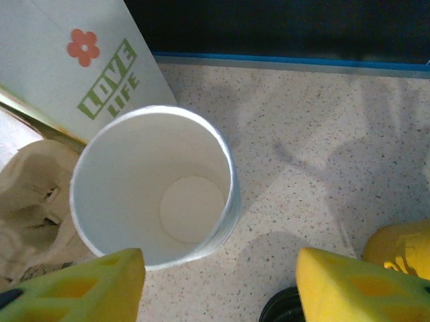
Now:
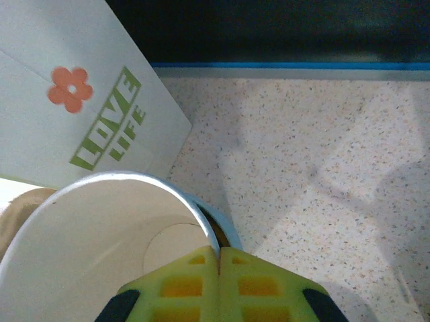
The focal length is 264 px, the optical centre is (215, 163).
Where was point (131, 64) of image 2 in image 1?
[130, 37]
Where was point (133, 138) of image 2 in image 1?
[127, 100]
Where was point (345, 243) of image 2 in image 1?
[300, 201]
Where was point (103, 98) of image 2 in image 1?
[107, 60]
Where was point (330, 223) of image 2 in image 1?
[288, 185]
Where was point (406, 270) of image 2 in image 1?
[347, 222]
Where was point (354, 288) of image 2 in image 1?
[305, 236]
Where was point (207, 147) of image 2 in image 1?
hidden
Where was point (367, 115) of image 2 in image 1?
[324, 100]
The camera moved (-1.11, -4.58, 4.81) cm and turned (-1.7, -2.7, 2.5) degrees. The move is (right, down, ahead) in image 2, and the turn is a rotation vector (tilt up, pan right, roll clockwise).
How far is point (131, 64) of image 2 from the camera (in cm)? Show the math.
Match in image 1: (130, 37)
Lens distortion: small
Corrected for the turn = (130, 37) rotated by (1.7, 2.7, -2.5) degrees = (137, 33)
Shift in y = 33 - 64 = -31 px
Pixels from centre = 33 - 163 = -130 px
Depth = (focal length * move down - pixels from centre * move ahead) / shift = (264 * (-4.58) - (-130) * 4.81) / (-31) = (-1209.12 - (-625.3)) / (-31) = -583.82 / (-31) = 18.8 cm
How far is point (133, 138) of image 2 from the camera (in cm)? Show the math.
Match in image 1: (127, 100)
Lens distortion: small
Corrected for the turn = (127, 100) rotated by (1.7, 2.7, -2.5) degrees = (137, 96)
Shift in y = 96 - 138 = -42 px
Pixels from centre = 96 - 163 = -67 px
Depth = (focal length * move down - pixels from centre * move ahead) / shift = (264 * (-4.58) - (-67) * 4.81) / (-42) = (-1209.12 - (-322.27)) / (-42) = -886.85 / (-42) = 21.1 cm
